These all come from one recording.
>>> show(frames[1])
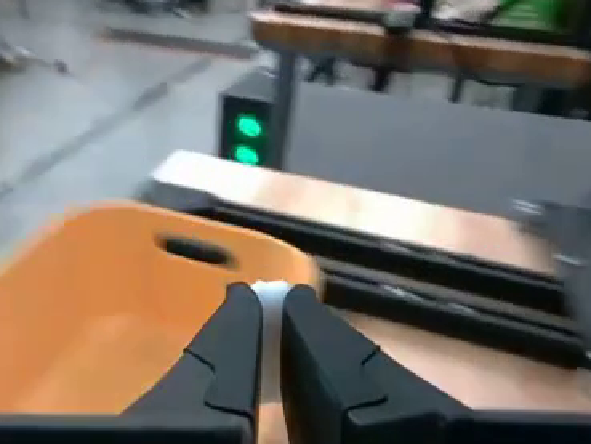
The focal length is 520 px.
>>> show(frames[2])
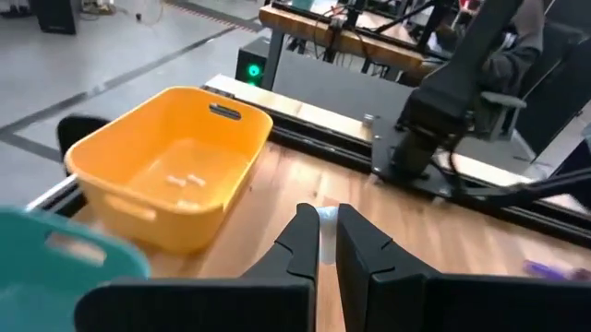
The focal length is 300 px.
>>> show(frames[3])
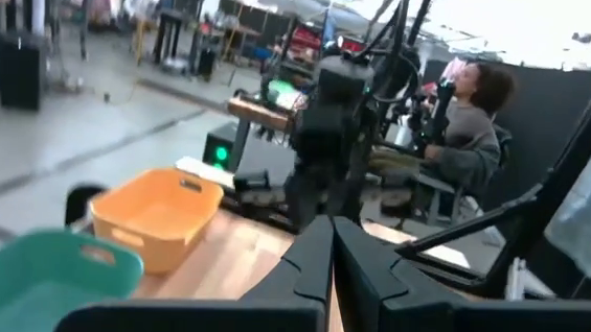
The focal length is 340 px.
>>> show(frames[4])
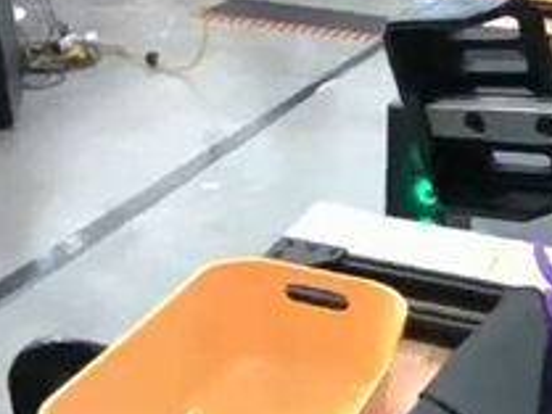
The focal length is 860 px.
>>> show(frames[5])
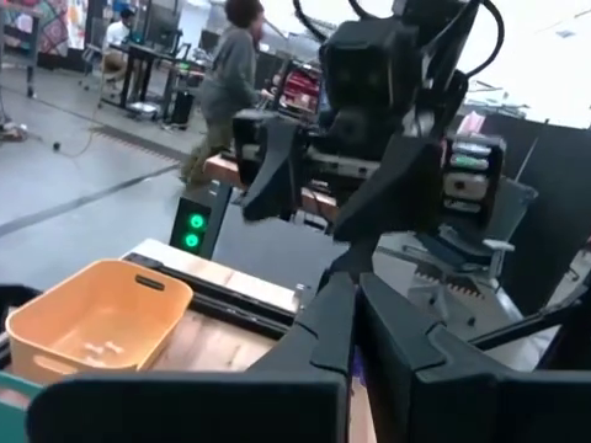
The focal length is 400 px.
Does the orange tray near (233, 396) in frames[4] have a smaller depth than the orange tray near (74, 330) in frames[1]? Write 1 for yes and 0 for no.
0

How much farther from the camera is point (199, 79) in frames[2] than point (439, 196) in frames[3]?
26 inches.

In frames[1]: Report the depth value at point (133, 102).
119 inches.

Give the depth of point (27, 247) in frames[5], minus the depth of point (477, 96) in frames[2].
69 inches.

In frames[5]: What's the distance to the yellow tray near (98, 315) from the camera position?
23 inches.

